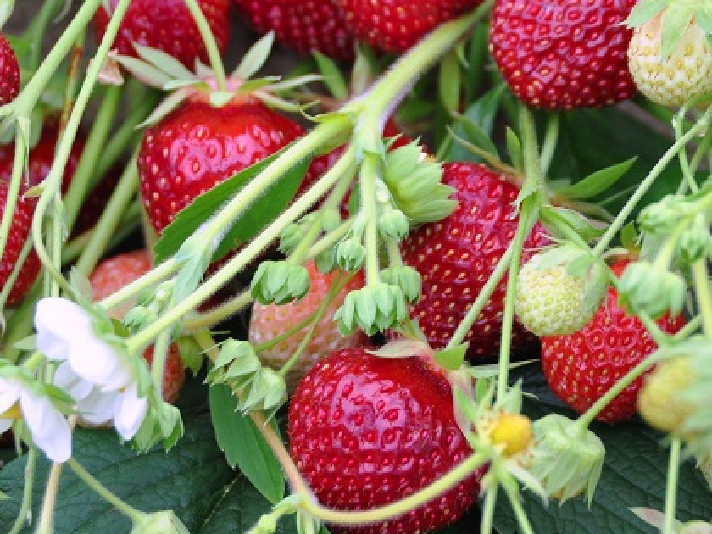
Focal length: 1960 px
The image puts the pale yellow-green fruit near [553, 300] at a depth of 32 cm.
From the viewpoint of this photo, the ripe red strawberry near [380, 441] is 34 cm away.
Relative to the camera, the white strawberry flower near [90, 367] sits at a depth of 29 cm.
